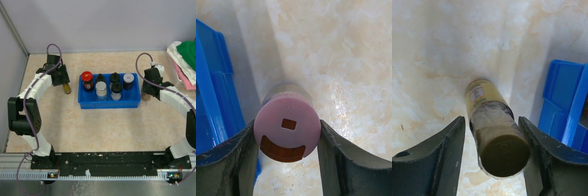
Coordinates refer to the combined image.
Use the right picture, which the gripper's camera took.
1. The surface at <396, 109> is how far from the camera, in cm? Reply in plain English.
Depth: 23.2 cm.
2. How far into the scene is the surface at <414, 60>, counting from the camera, in cm? Reply in plain English.
The camera is 22.0 cm from the surface at <414, 60>.
3. From the surface at <586, 28>, how far is the surface at <406, 85>, in cm? Reply in plain English.
Approximately 25.3 cm.
4. Please tell me the depth of the olive bottle at <495, 127> as seen from the camera. Use cm. Reply in plain English.
10.1 cm.
5. what is distance of the surface at <442, 96> to the camera
Use cm. Reply in plain English.
That's 23.6 cm.
6. What is the direct line distance between the surface at <443, 83> and the olive bottle at <495, 127>, in cm? Reply in plain English.
Straight line: 15.0 cm.
